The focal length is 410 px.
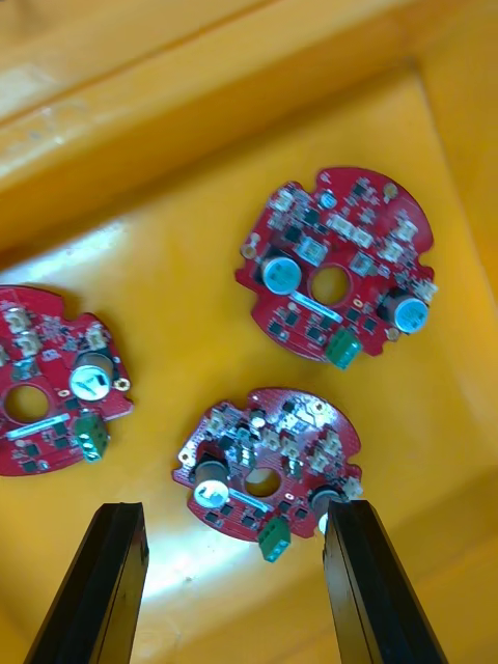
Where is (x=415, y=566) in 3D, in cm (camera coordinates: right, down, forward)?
(10.6, 14.7, 24.2)

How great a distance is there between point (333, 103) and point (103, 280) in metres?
0.132

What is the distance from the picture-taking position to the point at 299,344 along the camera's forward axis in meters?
0.202

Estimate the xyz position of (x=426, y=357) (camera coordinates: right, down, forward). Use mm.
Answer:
(100, 19, 217)

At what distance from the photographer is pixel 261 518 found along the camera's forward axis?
21.2 centimetres

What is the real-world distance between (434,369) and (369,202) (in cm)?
9.9

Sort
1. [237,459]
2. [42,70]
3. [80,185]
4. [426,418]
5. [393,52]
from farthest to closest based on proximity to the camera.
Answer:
[426,418] → [237,459] → [393,52] → [80,185] → [42,70]

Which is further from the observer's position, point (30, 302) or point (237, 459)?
point (237, 459)

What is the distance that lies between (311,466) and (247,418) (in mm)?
40

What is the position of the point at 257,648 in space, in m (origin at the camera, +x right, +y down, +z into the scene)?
(0.011, 0.191, 0.235)

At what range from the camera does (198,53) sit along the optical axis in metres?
0.115

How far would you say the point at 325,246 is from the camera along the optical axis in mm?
187

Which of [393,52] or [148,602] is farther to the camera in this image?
[148,602]

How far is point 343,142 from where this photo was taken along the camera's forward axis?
0.189m

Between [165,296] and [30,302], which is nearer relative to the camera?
[30,302]

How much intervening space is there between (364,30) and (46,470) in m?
0.219

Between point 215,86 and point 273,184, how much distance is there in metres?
0.073

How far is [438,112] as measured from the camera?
19.1 centimetres

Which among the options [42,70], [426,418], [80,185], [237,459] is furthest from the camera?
[426,418]

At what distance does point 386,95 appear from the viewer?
18.8 centimetres

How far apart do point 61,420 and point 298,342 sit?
0.383 feet

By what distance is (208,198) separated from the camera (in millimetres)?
184

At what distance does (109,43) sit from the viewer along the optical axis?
0.365 feet
